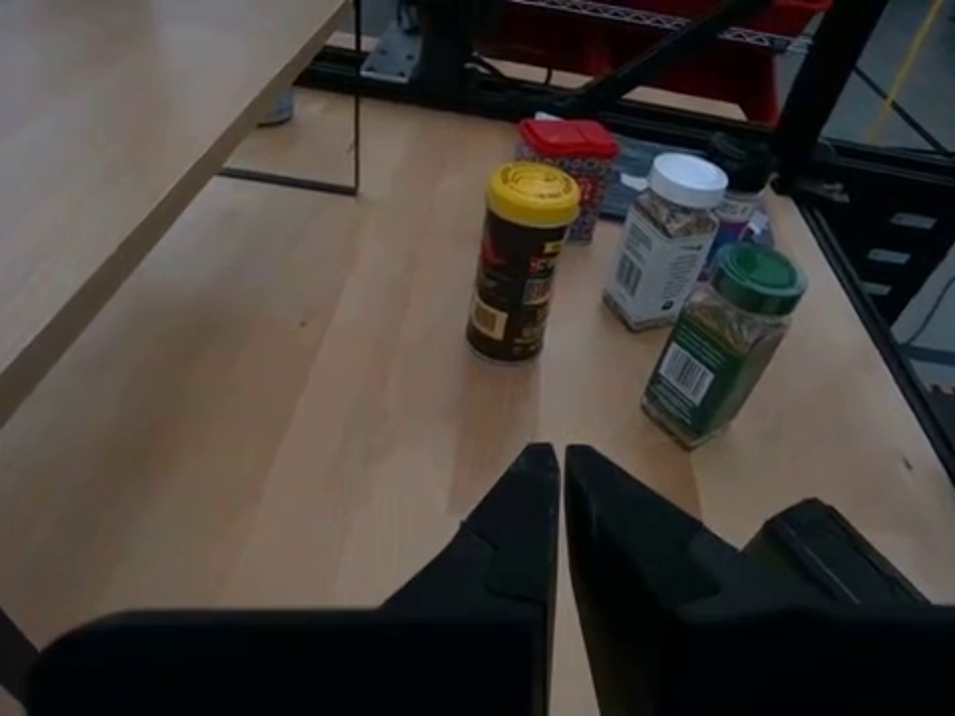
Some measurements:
I want to add a text label beside the white-capped jar located at (669, 227) on its side facing the gripper. Should it go to the right or left of the white-capped jar located at (669, 227)?

left

Would the right arm have the shorter reach to the white-capped jar located at (669, 227), if arms stood at the photo's left and right edges?

yes

